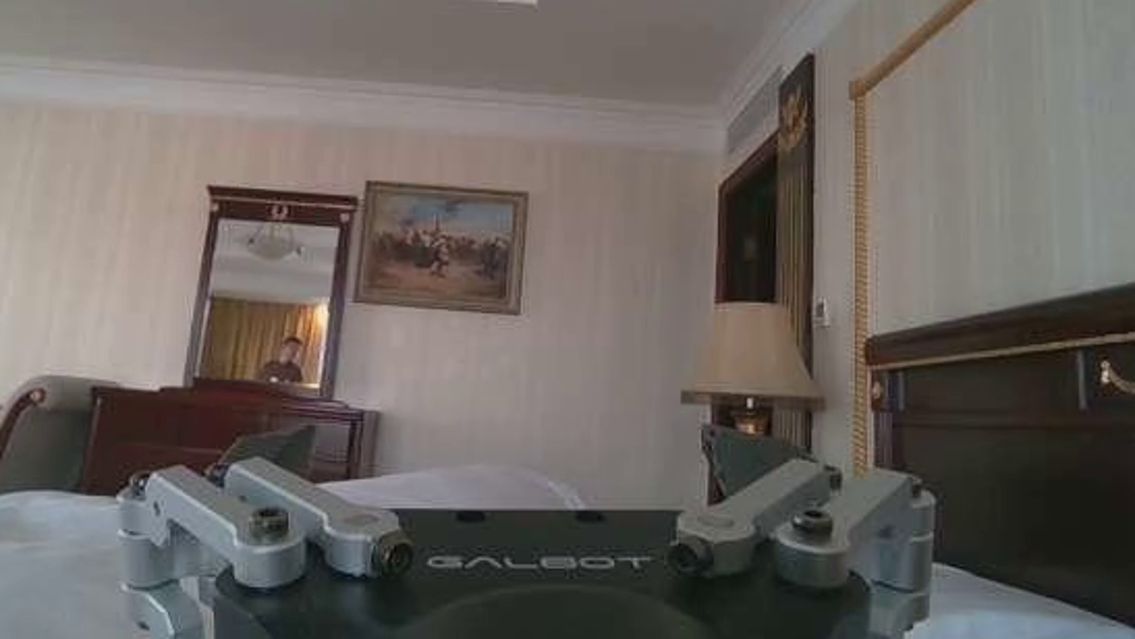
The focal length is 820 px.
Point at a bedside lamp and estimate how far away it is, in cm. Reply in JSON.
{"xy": [756, 370], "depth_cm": 243.6}
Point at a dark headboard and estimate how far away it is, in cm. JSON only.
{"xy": [994, 403], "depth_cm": 159.6}
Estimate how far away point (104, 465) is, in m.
3.321
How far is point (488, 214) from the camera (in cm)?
398.3
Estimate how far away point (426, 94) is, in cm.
410.5
